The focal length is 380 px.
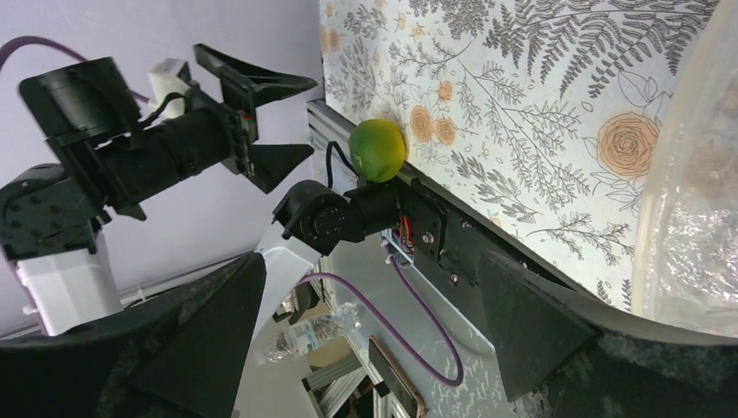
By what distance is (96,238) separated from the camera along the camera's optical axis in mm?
327

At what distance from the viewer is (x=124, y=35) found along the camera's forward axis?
517mm

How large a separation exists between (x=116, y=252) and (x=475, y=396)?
63.9cm

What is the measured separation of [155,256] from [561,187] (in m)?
0.703

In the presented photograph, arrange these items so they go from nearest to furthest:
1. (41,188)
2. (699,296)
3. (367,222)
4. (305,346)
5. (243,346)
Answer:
(243,346) → (699,296) → (41,188) → (367,222) → (305,346)

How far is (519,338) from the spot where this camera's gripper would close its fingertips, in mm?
62

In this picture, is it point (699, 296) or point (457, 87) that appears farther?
point (457, 87)

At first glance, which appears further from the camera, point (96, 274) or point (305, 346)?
point (305, 346)

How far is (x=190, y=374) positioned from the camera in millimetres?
90

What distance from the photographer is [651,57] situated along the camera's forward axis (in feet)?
0.670

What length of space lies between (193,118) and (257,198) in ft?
1.311

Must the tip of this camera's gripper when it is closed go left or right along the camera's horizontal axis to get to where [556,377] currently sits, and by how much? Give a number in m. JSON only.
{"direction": "right", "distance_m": 0.043}

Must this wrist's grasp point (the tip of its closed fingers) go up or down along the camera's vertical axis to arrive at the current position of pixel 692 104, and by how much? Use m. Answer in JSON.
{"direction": "up", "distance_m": 0.075}

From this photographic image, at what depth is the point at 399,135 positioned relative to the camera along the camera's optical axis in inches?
17.40

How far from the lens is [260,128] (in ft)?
2.249

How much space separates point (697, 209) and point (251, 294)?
0.778 ft

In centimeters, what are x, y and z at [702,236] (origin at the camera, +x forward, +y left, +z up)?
(20.8, -18.4, -1.3)

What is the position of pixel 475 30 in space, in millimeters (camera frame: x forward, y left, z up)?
(305, -84, 149)

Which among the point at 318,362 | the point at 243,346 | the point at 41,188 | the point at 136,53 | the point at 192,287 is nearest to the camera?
the point at 192,287

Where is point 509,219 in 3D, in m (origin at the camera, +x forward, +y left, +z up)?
(0.334, -0.122, -0.006)

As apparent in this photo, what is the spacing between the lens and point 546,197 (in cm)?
29.2

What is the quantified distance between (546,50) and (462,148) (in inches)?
4.73

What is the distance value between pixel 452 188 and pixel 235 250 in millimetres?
546

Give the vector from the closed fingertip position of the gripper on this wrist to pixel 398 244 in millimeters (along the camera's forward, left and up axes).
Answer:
(396, -38, -26)

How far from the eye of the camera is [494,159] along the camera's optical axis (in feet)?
1.078

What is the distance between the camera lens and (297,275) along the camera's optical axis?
436 mm
